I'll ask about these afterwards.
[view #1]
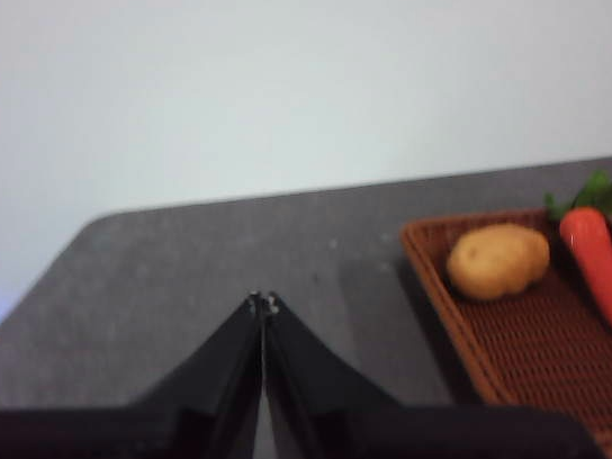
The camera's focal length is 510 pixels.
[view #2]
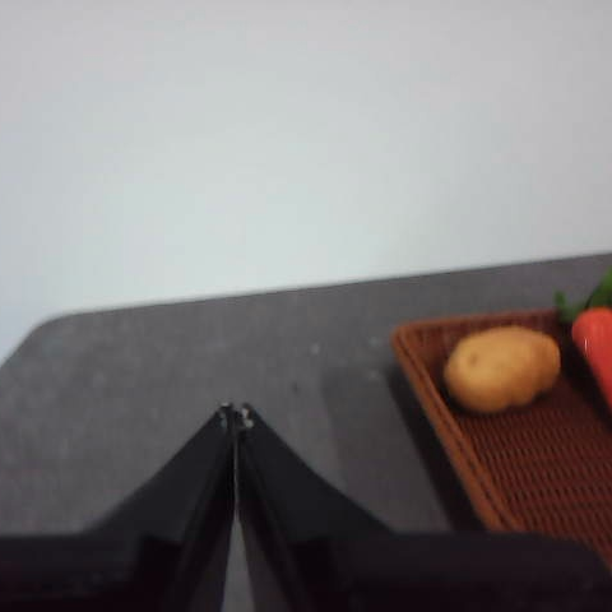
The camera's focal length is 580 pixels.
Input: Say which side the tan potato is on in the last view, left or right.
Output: right
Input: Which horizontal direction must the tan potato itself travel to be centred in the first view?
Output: left
